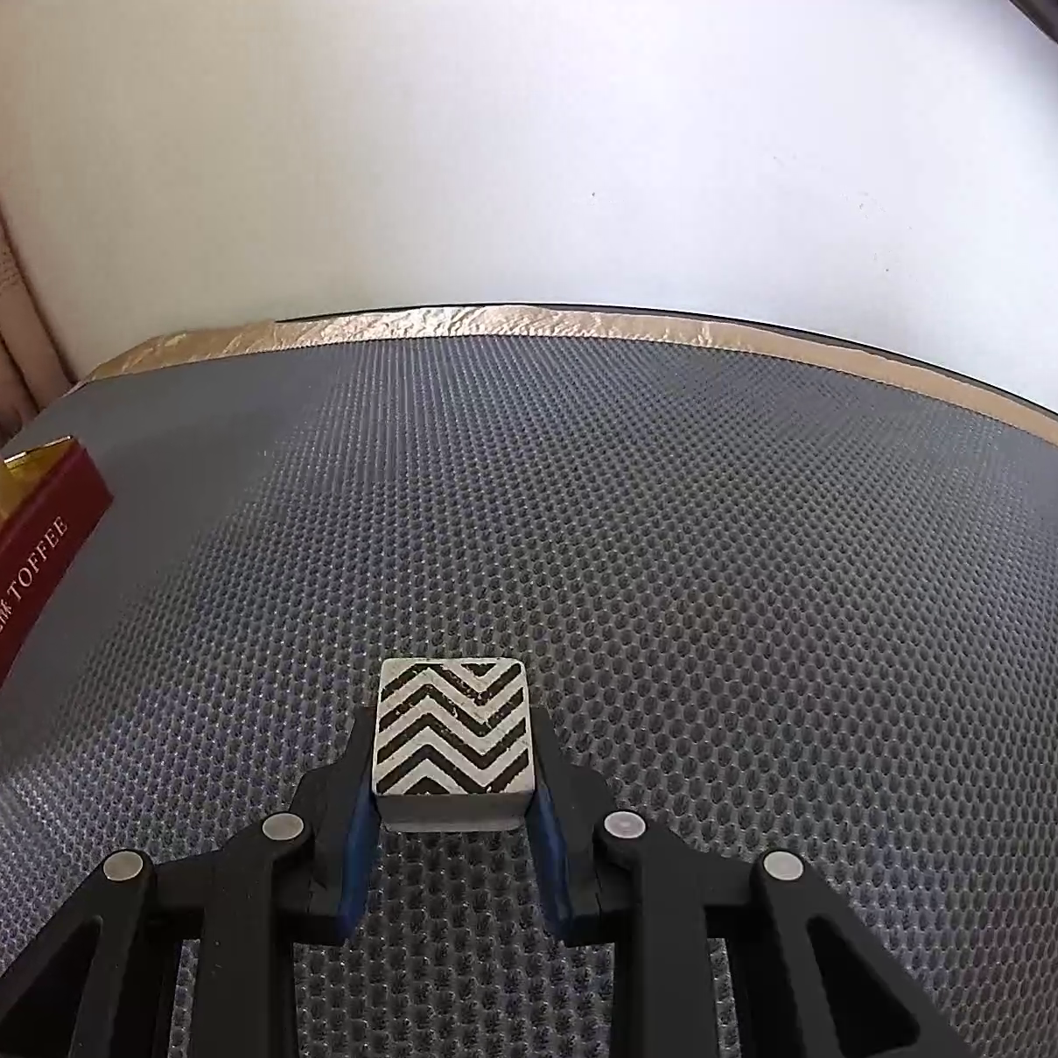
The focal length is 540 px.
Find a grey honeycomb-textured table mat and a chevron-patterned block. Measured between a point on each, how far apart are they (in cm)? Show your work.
Grey honeycomb-textured table mat: at (760, 551), depth ≈ 21.1 cm
Chevron-patterned block: at (452, 726), depth ≈ 10.0 cm
Difference in the image plane ≈ 14.2 cm
Depth difference = 21.1 − 10.0 = 11.1 cm
Total distance = √(difference in the image plane² + depth difference²) = √(14.2² + 11.1²) = 18.0 cm
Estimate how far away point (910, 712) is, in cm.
15.2
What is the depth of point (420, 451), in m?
0.275
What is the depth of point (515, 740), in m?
0.099
